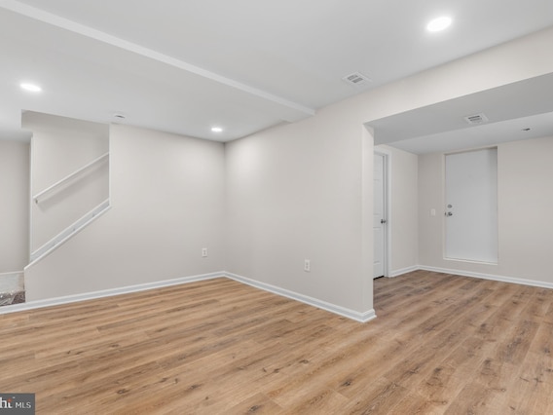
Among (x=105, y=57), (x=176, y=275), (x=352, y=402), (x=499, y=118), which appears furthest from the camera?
(x=176, y=275)

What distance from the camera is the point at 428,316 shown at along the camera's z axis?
3105 millimetres

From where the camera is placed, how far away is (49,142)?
13.8ft

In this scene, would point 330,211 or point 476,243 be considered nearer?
point 330,211

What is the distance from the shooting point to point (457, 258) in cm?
544

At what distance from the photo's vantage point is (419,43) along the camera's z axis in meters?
2.11

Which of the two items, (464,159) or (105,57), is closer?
(105,57)

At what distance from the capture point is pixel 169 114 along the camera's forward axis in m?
3.62

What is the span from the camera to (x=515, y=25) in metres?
1.89

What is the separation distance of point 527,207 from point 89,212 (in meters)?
6.92

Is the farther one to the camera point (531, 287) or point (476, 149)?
point (476, 149)

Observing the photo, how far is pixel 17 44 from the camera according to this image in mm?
2096

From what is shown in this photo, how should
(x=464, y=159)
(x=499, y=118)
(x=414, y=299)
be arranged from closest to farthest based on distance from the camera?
1. (x=499, y=118)
2. (x=414, y=299)
3. (x=464, y=159)

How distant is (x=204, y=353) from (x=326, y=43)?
8.56 ft

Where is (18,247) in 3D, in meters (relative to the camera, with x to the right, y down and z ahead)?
(-4.15, 0.65, 4.63)

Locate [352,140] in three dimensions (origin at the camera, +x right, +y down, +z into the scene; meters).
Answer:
(0.84, -0.73, 3.09)

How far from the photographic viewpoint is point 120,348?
2386 mm

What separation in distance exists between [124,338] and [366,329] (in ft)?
7.39

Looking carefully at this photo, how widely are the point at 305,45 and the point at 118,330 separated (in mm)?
3032

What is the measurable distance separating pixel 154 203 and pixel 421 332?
3782 millimetres

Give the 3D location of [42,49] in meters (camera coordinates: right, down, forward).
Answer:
(-1.77, -1.19, 2.16)

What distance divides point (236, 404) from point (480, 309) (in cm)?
313

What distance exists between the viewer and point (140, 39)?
211cm
